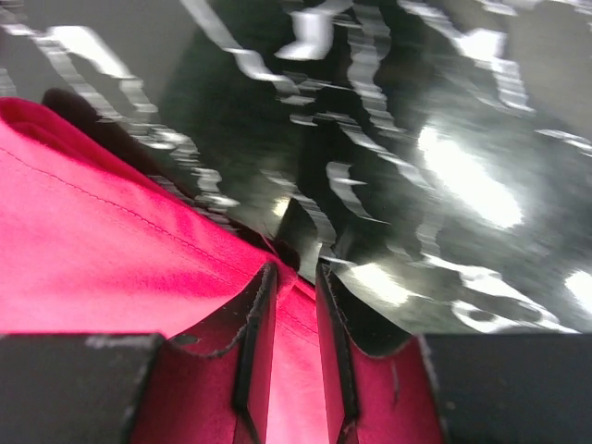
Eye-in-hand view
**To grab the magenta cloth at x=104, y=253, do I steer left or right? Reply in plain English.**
The magenta cloth at x=104, y=253 is positioned to the gripper's left.

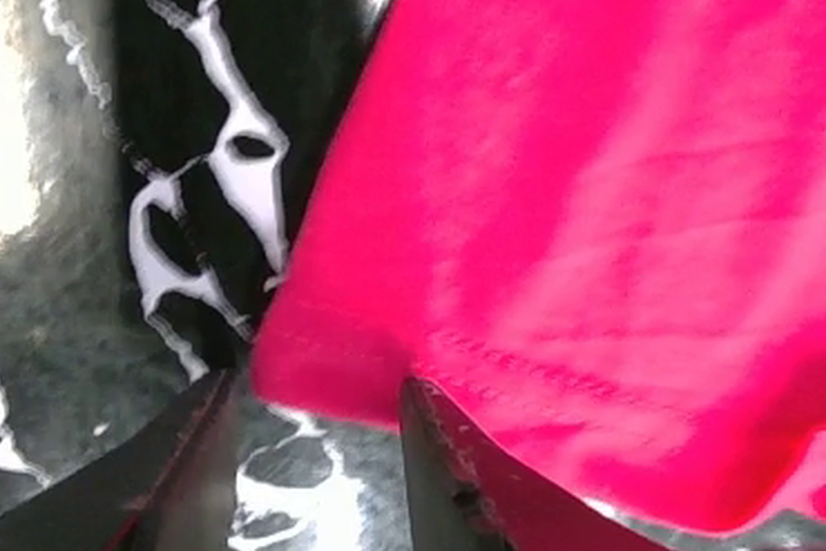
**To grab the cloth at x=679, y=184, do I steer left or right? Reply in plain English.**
The cloth at x=679, y=184 is positioned to the gripper's right.

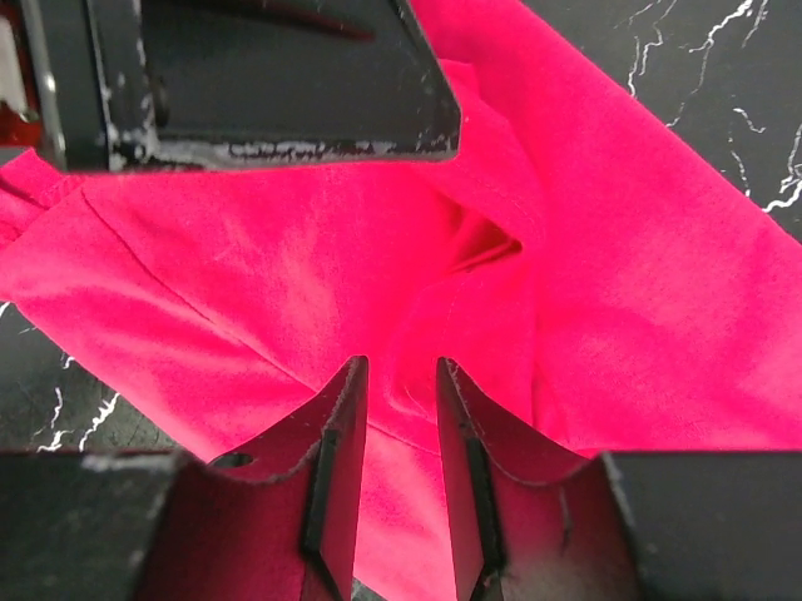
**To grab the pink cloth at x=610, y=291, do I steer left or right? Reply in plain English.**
The pink cloth at x=610, y=291 is positioned to the gripper's right.

